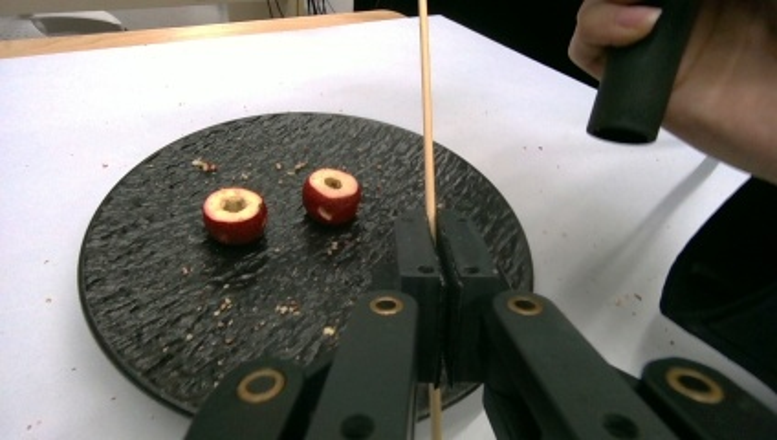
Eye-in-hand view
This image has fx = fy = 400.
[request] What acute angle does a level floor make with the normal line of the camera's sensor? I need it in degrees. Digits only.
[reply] 42
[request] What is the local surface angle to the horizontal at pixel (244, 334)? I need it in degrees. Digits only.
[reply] 12
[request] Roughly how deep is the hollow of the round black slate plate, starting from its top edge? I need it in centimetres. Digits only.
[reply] 1.5
